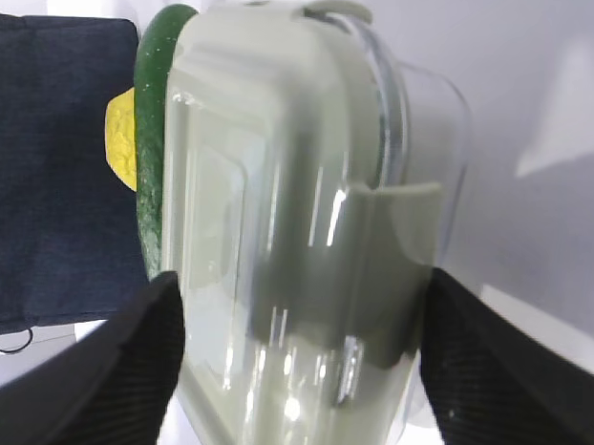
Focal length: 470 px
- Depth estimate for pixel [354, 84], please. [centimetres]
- 8.6 centimetres
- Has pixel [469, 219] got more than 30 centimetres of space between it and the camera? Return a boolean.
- false
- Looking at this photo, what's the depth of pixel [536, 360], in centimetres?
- 7.9 centimetres
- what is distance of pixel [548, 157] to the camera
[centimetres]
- 11.2 centimetres
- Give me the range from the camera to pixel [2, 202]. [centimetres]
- 31.1 centimetres
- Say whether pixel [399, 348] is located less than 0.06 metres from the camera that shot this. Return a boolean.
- false
